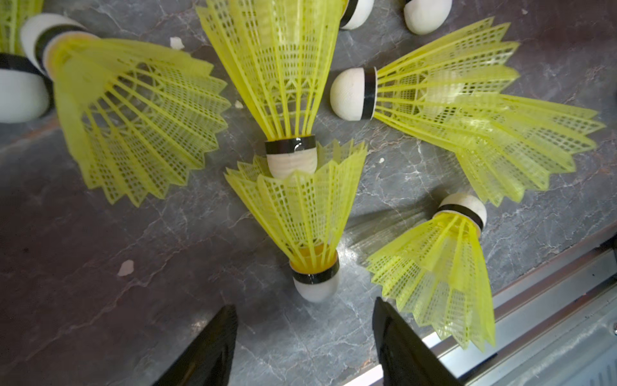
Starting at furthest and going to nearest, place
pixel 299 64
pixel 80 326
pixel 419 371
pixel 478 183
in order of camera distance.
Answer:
pixel 478 183 → pixel 80 326 → pixel 299 64 → pixel 419 371

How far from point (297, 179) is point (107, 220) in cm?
10.7

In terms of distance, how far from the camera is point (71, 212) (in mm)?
109

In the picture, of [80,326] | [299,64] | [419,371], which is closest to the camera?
[419,371]

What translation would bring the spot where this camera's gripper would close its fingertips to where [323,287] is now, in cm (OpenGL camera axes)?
(0.9, 0.5, -1.5)

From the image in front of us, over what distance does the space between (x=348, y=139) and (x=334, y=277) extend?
3.13 inches

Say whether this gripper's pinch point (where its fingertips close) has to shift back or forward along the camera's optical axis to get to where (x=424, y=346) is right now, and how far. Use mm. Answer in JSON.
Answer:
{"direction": "back", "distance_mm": 27}

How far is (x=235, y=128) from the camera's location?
0.125 metres

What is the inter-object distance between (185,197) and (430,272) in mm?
128

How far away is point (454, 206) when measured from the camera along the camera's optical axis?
5.28 inches

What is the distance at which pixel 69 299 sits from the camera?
0.109 meters

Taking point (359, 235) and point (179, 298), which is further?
point (359, 235)

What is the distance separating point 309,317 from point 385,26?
0.609 feet

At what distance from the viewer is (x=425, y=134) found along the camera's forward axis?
0.397 feet

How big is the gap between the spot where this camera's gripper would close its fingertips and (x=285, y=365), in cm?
6.2

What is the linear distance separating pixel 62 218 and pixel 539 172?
9.56 inches

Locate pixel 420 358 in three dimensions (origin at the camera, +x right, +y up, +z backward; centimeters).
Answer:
(3.4, -4.6, -6.3)

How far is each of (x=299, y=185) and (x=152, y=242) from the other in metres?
0.094

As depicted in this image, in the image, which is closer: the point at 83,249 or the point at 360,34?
the point at 83,249

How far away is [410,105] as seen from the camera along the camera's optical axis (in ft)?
0.378

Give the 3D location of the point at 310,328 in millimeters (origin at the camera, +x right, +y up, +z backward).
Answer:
(3, -80, -135)

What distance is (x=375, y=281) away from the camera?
143mm

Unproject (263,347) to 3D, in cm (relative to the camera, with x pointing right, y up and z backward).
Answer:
(-2.5, -8.7, -12.9)

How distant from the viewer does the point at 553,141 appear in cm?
10.8

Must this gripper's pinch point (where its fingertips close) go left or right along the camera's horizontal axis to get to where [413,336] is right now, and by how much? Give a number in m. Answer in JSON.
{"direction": "right", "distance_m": 0.036}

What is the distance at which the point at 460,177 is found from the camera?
0.159 metres
